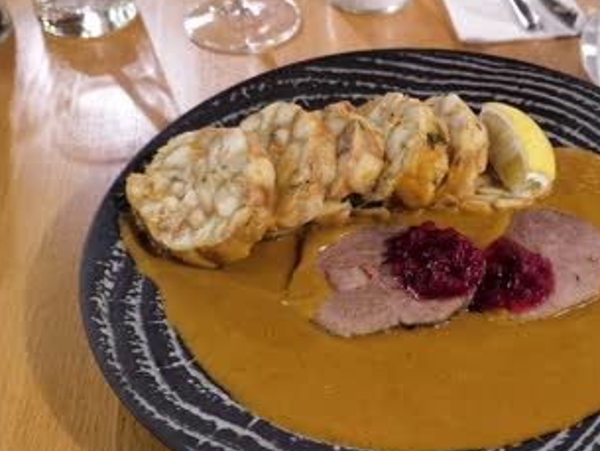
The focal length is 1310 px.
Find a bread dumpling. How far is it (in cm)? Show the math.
Pixel: (205, 195)
Endpoints: (140, 223), (272, 168)
Size in pixels = √((272 - 140)² + (223 - 168)²) = 143 px
True size ≈ 6.6 cm
Depth = focal length × true size / size in pixels = 1310 × 6.6 / 143 = 60.5 cm
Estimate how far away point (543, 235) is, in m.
0.636
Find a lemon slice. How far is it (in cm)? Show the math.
Pixel: (518, 150)
Endpoints: (492, 103), (541, 193)
Size in pixels = √((541 - 492)² + (193 - 103)²) = 102 px
True size ≈ 5.2 cm
Depth = focal length × true size / size in pixels = 1310 × 5.2 / 102 = 66.8 cm
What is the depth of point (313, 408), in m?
0.549
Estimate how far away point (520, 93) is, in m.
0.711
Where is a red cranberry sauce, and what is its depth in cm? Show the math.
Pixel: (435, 262)
Endpoints: (388, 249), (482, 274)
Size in pixels = √((482 - 388)² + (274 - 249)²) = 97 px
True size ≈ 4.6 cm
Depth = focal length × true size / size in pixels = 1310 × 4.6 / 97 = 62.1 cm
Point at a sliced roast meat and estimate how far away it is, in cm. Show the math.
Pixel: (372, 288)
Endpoints: (315, 260), (441, 322)
Size in pixels = √((441 - 315)² + (322 - 260)²) = 140 px
True size ≈ 6.5 cm
Depth = focal length × true size / size in pixels = 1310 × 6.5 / 140 = 60.8 cm
